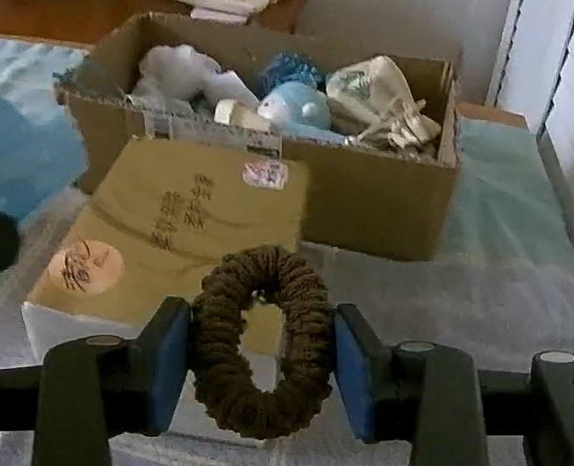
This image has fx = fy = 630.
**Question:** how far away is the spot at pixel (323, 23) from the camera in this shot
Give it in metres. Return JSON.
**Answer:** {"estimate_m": 1.051}

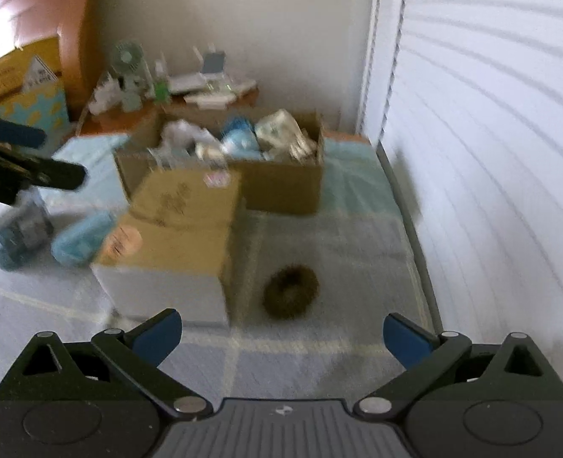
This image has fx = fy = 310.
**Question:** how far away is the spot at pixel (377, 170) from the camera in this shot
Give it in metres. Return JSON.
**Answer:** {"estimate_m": 0.414}

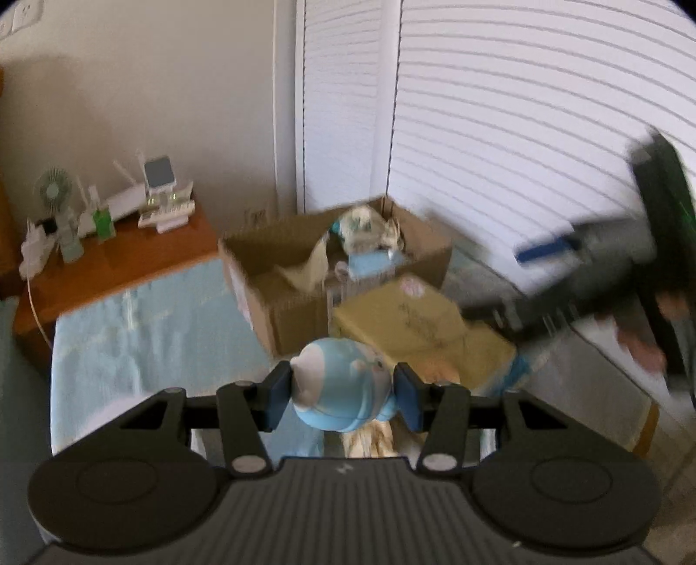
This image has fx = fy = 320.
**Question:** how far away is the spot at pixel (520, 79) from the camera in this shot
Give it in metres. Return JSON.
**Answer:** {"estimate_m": 0.292}

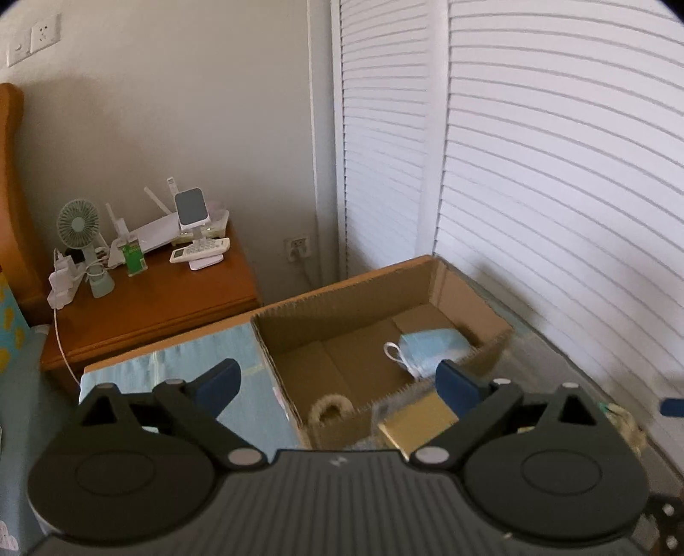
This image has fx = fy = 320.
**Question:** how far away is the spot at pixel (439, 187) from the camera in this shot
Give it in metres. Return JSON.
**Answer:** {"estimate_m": 0.484}

